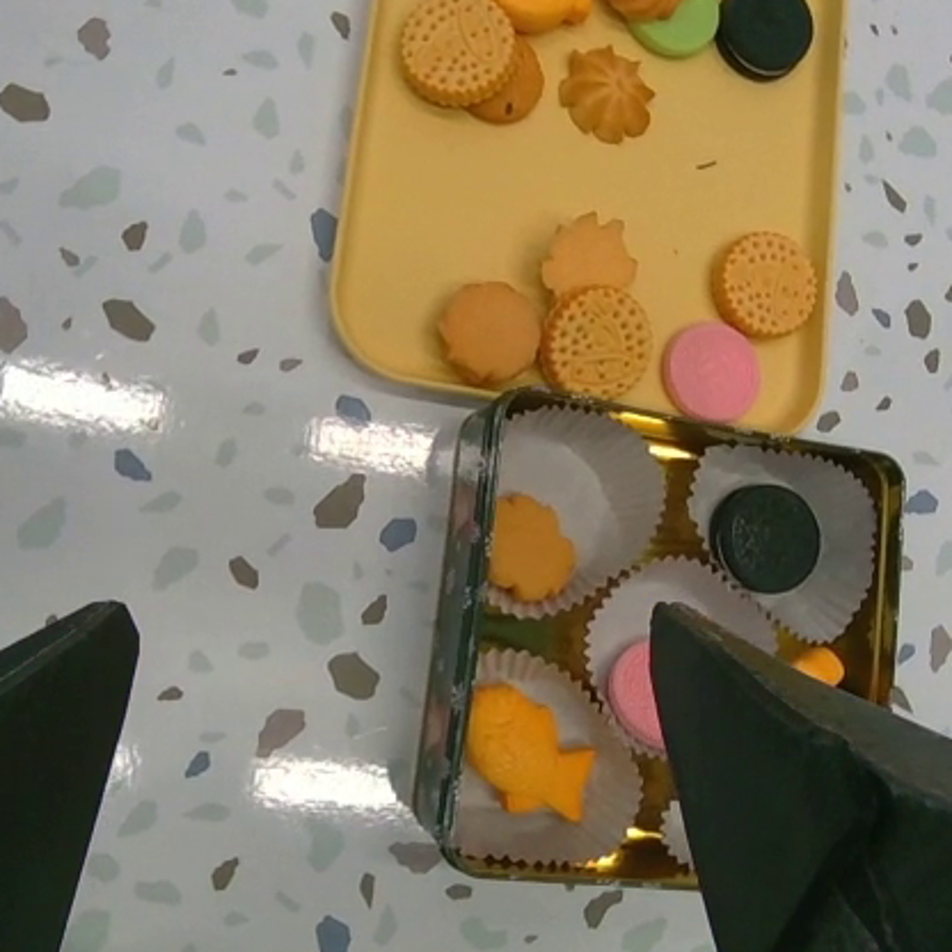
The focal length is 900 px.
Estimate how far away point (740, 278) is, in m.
0.387
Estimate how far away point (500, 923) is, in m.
0.348
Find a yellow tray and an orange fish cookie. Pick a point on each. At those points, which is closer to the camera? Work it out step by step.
Yellow tray: pixel (456, 200), depth ≈ 37.2 cm
Orange fish cookie: pixel (511, 744), depth ≈ 33.2 cm
Depths: 33.2 < 37.2
Closer: orange fish cookie
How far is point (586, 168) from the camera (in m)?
0.388
